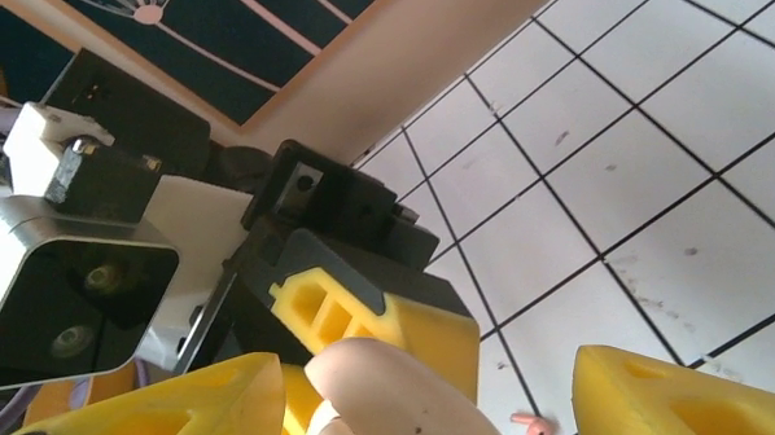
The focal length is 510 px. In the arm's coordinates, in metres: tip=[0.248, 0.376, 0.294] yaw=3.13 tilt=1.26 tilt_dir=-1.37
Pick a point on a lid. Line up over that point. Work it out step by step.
Lid: at (402, 414)
Where the gripper would land: (430, 378)
Gap right in the image ≈ -0.005 m
Gap up in the image ≈ -0.007 m
Image right, in the arm's axes = (cos(yaw), sin(yaw)) = (cos(3.13), sin(3.13)) = (-1.000, 0.012)
Image up, in the arm's axes = (-sin(yaw), cos(yaw)) = (-0.012, -1.000)
Move = gap right × image right + gap up × image up = -0.005 × (-1.000, 0.012) + (-0.007) × (-0.012, -1.000) = (0.005, 0.007) m
Target = tip + move = (0.248, 0.376) + (0.005, 0.007) = (0.253, 0.383) m
Distance to move = √(0.005² + 0.007²) = 0.009 m
Lined up before moving (within 0.02 m)? 0.009 < 0.02, so yes
